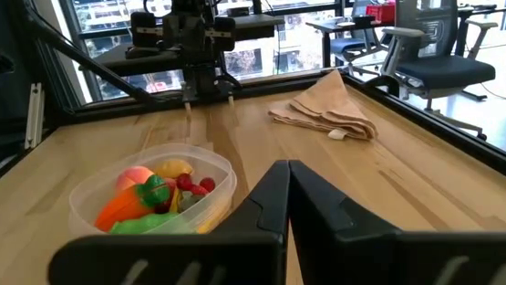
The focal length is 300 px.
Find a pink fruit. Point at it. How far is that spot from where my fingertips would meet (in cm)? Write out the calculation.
Where the fingertips would meet: pixel (291, 173), depth ~ 10.9 cm
Pink fruit: pixel (136, 174), depth ~ 35.9 cm
Forward = object depth - fingertip depth = 35.9 - 10.9 = 25.0 cm
Right of the fingertips ~ -16.4 cm
Down from the fingertips ~ 4.5 cm
Total distance = sqrt(forward**2 + right**2 + down**2) = sqrt(25.0**2 + (-16.4)**2 + 4.5**2) = 30.2 cm
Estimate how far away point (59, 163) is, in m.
0.51
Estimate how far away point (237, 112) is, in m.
0.66
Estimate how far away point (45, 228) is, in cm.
35.8
